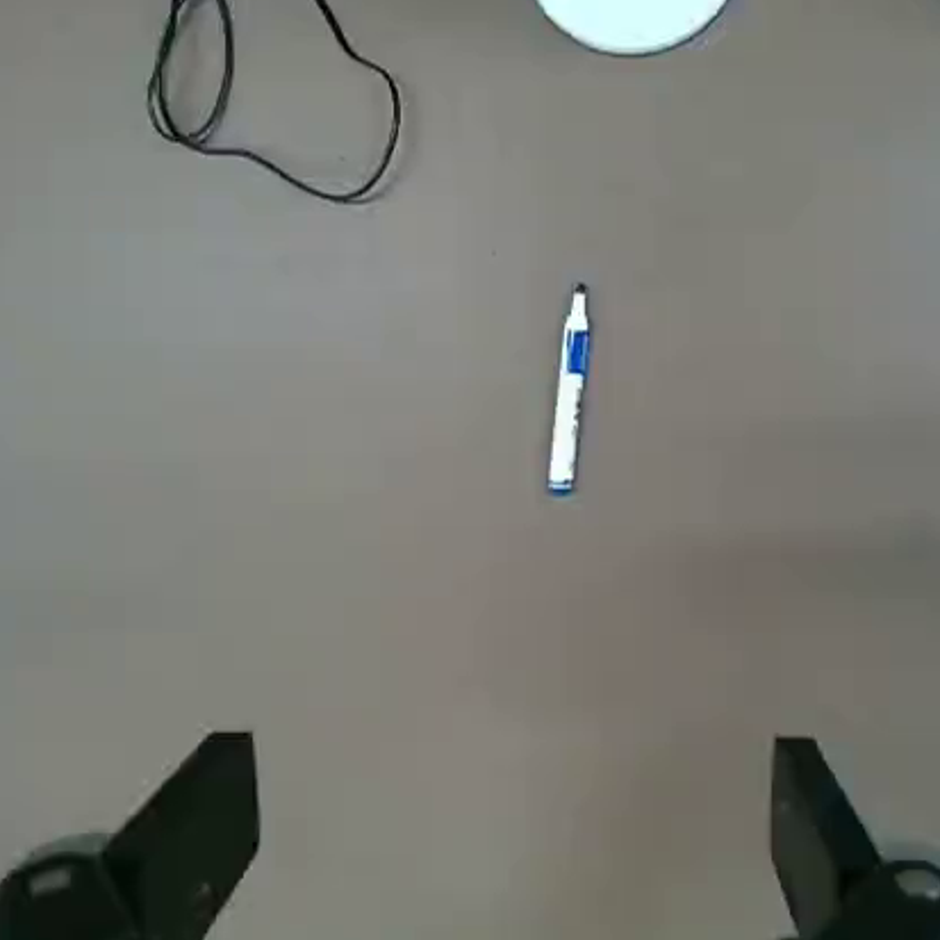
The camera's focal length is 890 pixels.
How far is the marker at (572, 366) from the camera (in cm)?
57.5
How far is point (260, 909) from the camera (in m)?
0.64
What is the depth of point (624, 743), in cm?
61.1
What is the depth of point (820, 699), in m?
0.60
